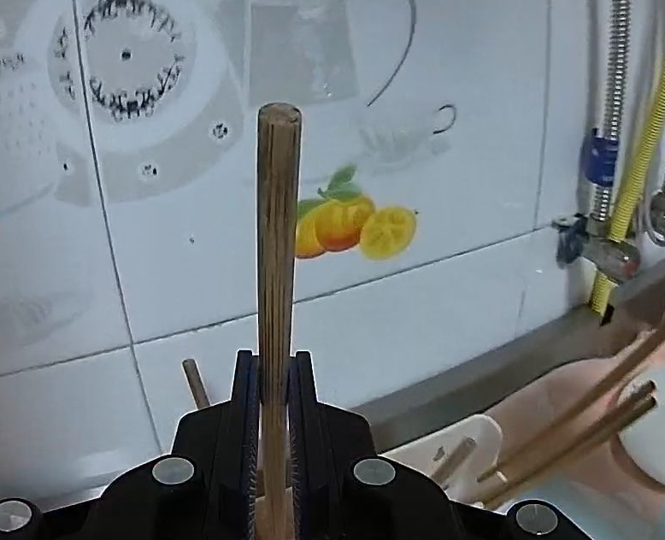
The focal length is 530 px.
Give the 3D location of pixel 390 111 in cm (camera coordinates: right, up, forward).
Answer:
(3.7, 9.7, 31.2)

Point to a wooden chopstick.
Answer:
(278, 229)

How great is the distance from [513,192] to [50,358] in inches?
13.74

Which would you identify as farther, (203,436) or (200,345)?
(200,345)

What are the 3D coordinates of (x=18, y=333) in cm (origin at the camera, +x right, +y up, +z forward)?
(-17.3, -3.8, 25.5)

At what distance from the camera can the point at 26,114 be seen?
0.214 meters

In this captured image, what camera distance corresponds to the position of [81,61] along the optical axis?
8.55 inches

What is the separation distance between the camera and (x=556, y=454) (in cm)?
29.8

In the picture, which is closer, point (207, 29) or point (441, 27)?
point (207, 29)

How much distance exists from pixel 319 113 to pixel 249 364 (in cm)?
20.6

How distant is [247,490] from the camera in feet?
0.264

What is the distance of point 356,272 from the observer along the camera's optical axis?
0.351 metres

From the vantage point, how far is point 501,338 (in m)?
0.468

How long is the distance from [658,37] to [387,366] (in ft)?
1.397

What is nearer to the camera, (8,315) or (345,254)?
(8,315)

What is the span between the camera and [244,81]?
10.31 inches

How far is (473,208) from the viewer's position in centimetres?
38.2

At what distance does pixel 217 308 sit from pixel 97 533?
9.93 inches
